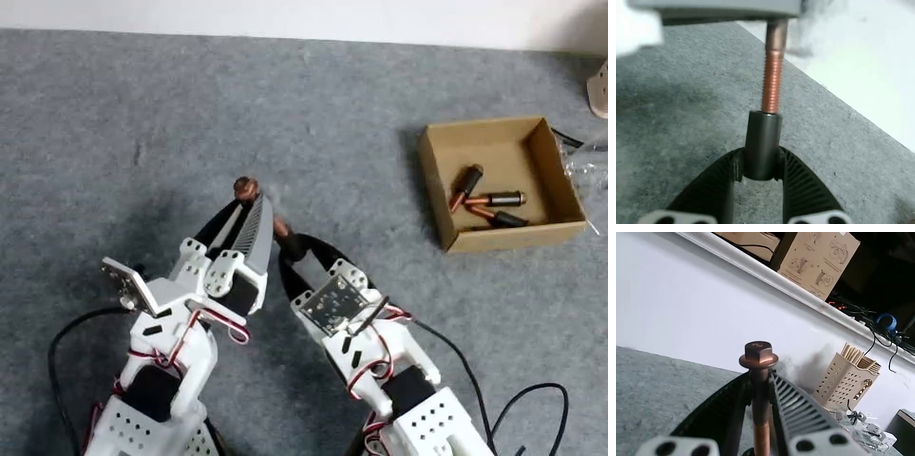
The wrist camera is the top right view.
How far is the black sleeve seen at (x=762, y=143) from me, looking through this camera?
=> Approximately 4.5 inches.
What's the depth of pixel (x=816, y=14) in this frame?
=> The camera is 17.3 inches from pixel (x=816, y=14).
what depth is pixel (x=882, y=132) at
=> Maybe 16.4 inches.
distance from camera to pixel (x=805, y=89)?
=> 17.0 inches, roughly.
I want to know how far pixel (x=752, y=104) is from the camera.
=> I'd estimate 12.8 inches.
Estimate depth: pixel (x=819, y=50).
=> 18.0 inches, roughly.
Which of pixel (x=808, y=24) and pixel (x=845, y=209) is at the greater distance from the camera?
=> Pixel (x=808, y=24), I'd say.
